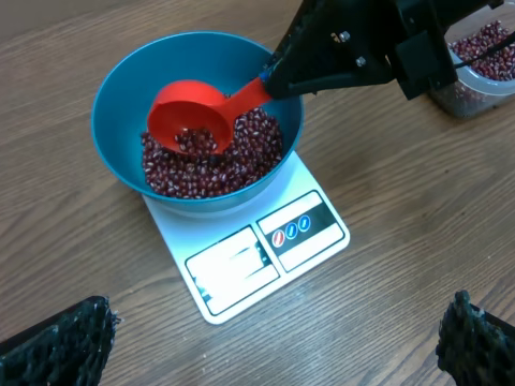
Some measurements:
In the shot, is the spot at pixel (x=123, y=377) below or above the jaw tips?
Below
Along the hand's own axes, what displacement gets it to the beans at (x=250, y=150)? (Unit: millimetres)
Left by 30 mm, down by 31 mm and forward by 229 mm
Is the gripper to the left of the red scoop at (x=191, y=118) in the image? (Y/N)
N
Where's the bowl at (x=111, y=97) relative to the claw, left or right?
Left
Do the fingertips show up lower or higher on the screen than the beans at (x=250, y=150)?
Lower
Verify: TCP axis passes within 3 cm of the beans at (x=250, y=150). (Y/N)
N
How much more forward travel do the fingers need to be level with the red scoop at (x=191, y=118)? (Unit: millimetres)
Approx. 188 mm
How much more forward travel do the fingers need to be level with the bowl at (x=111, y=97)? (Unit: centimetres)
Approx. 22.2 cm
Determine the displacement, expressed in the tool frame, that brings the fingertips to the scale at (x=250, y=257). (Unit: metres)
Left by 0.029 m, down by 0.117 m and forward by 0.185 m
